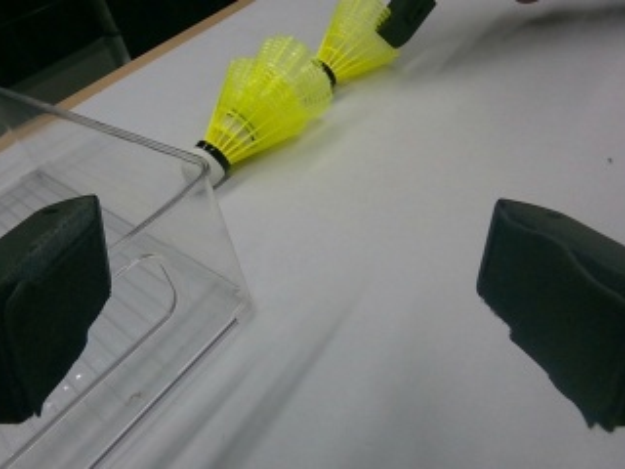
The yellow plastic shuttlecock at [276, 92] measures 5.9 cm across.
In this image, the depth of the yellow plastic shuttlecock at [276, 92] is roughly 27.0 cm.
